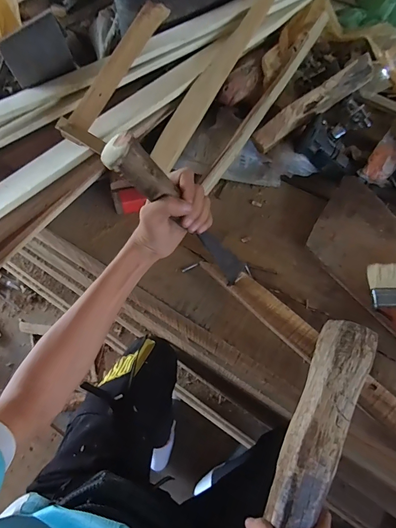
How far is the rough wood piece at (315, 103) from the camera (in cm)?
54.1
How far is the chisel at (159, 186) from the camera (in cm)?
39.0
